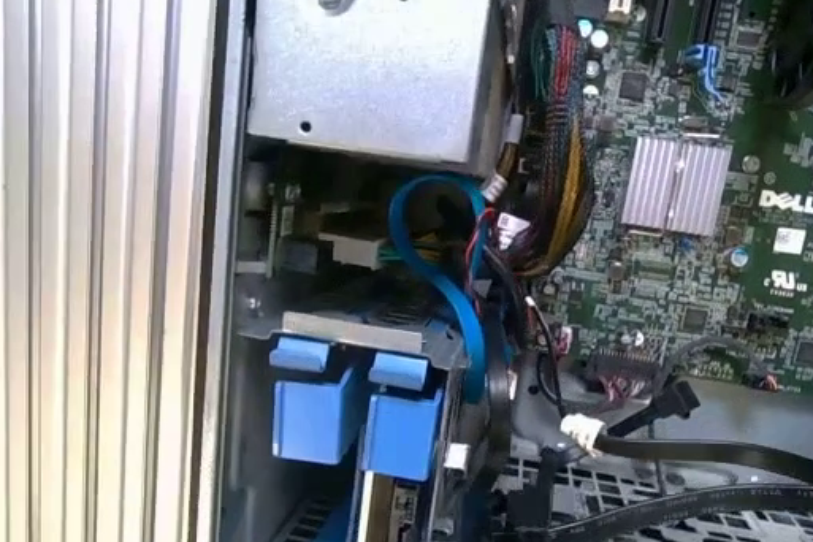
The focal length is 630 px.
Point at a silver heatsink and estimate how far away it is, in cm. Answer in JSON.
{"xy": [677, 175], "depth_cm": 29.0}
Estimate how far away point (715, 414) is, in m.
0.332
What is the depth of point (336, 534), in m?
0.280
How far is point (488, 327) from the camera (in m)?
0.239
